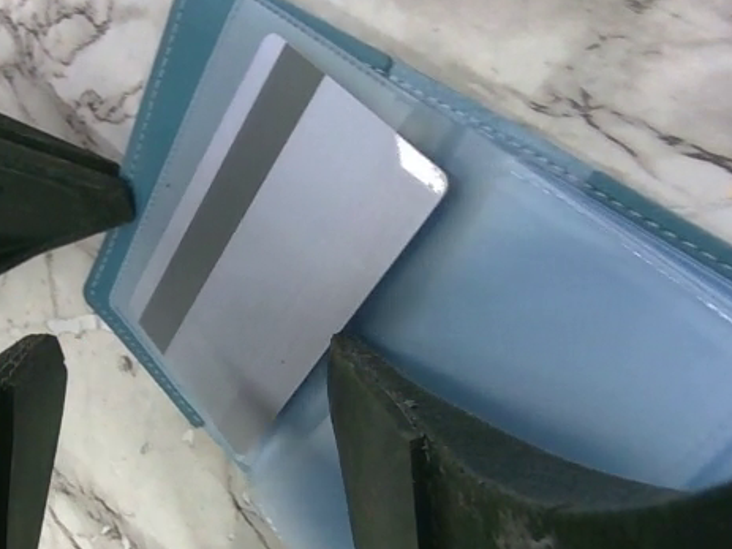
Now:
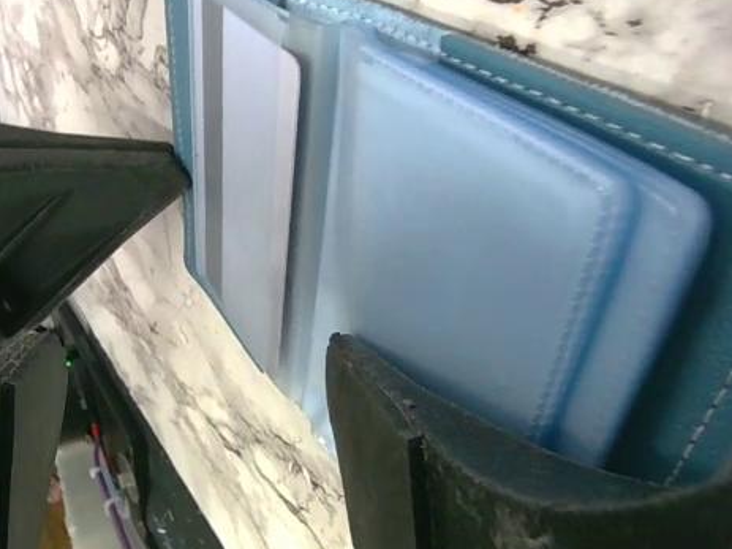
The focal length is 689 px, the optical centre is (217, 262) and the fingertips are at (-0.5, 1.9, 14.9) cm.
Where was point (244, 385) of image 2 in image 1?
[71, 439]
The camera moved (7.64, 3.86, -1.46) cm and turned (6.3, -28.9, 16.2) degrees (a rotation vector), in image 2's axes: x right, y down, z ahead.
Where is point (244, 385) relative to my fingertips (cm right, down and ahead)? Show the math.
Same point in image 1: (71, 439)
Lens distortion: small
With the camera's turn undone = (71, 439) rotated by (-6.3, 28.9, -16.2) degrees = (497, 517)
Disparity in x = 497 - 244 = 253 px
Pixels from centre = 497 - 217 = 280 px
Depth = (focal length * move right - pixels from centre * move ahead) / disparity = (689 * 7.64 - 280 * (-1.46)) / 253 = (5263.96 - (-408.8)) / 253 = 5672.76 / 253 = 22.4 cm
Right of the camera = (x - centre x) * depth / focal length = (244 - 217) * 22.4 / 689 = 0.9 cm
Down from the camera = (y - centre y) * depth / focal length = (385 - 262) * 22.4 / 689 = 4.0 cm
Offset = (right, down, depth) - fingertips = (0.9, 4.0, 22.4) - (-0.5, 1.9, 14.9) = (1.4, 2.1, 7.5) cm
Between the fingers? no
